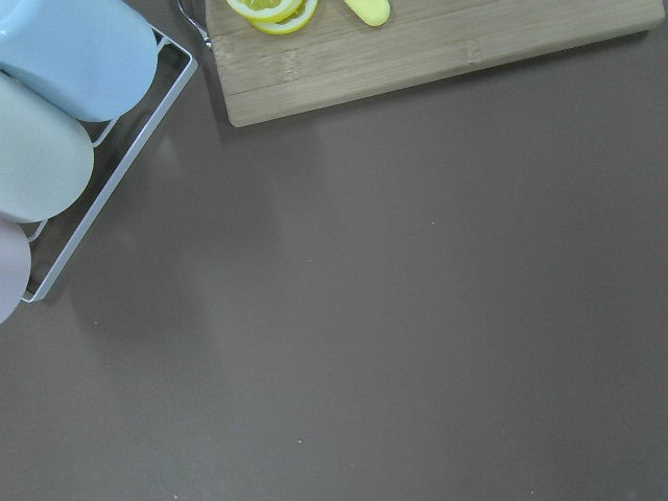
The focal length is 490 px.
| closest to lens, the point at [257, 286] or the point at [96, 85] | point at [96, 85] |
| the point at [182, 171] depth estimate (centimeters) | 38 |
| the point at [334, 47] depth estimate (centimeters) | 36 |
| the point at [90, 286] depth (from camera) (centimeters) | 38 |
